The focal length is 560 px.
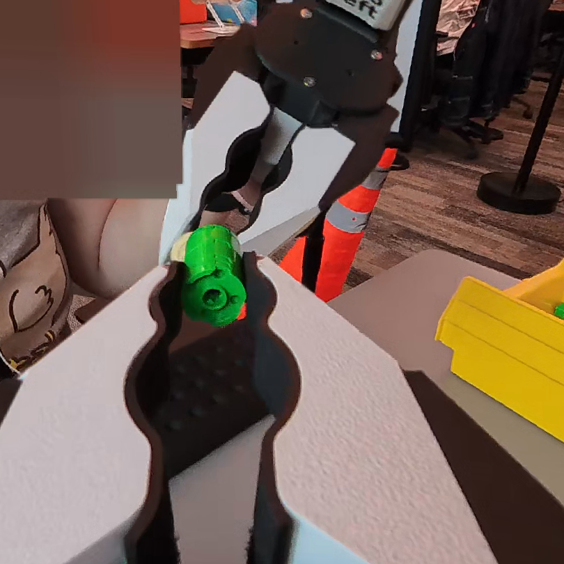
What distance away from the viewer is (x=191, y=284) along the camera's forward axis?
13.3 cm

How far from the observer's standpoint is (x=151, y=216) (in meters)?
0.457

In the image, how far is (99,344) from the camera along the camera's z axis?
99 mm

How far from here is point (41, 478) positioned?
0.236ft

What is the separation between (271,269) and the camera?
12.5 centimetres

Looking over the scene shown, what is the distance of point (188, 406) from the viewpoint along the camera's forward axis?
1.364ft
